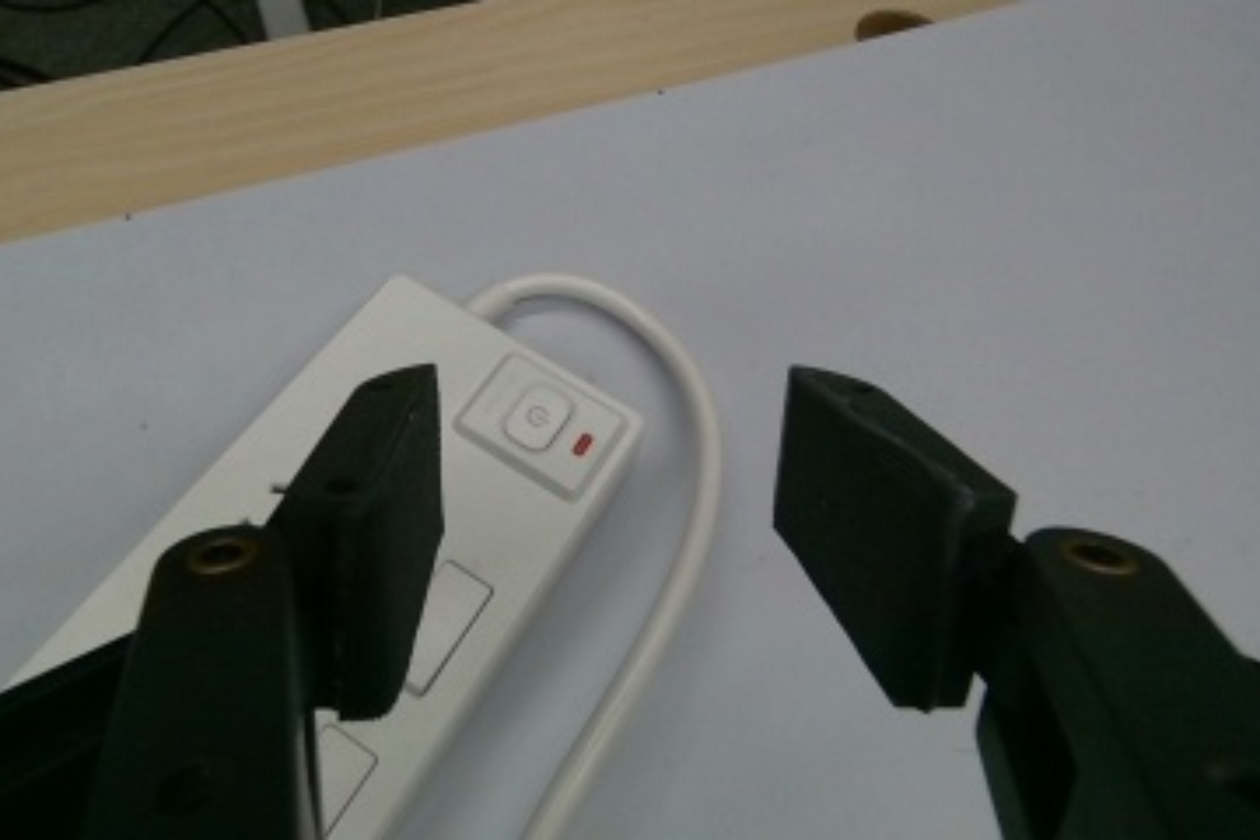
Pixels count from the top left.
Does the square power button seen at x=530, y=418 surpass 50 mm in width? No.
